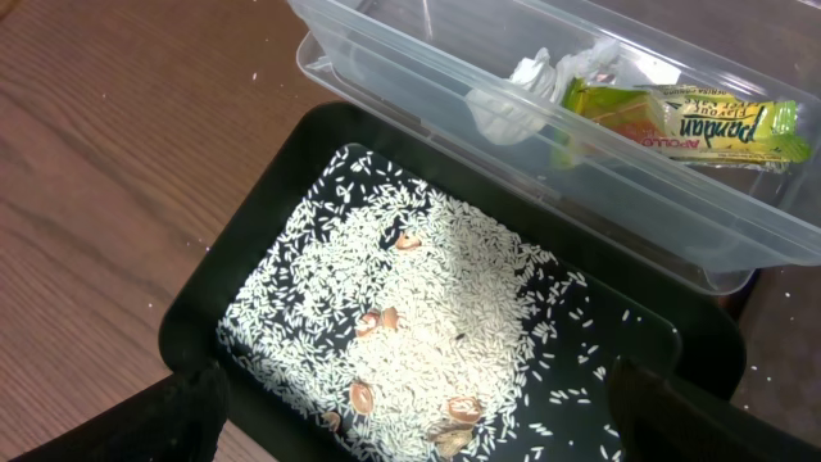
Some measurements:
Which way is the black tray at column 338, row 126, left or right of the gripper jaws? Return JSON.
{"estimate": "left"}

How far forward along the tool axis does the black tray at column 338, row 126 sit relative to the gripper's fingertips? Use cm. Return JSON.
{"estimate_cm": 20.4}

